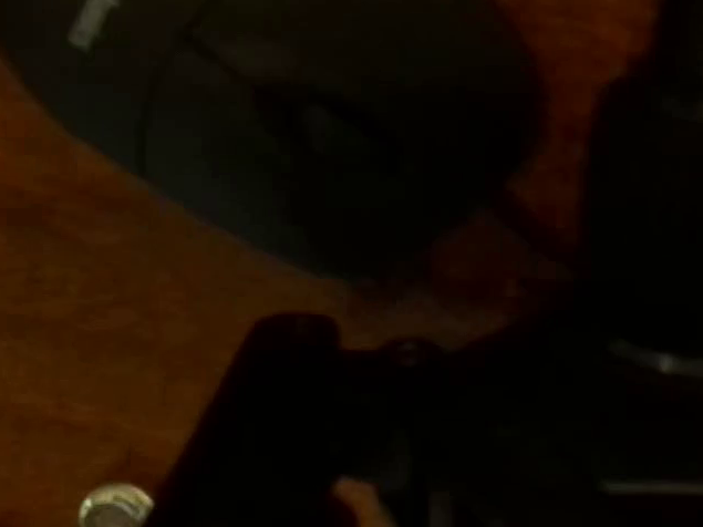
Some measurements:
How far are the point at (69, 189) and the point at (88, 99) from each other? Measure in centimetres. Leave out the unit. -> 4.8
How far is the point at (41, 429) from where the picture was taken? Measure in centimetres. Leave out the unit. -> 18.9
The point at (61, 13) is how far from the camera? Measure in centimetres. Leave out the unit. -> 10.8
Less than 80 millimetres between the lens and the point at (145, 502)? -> Nope.
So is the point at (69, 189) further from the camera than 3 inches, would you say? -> Yep.
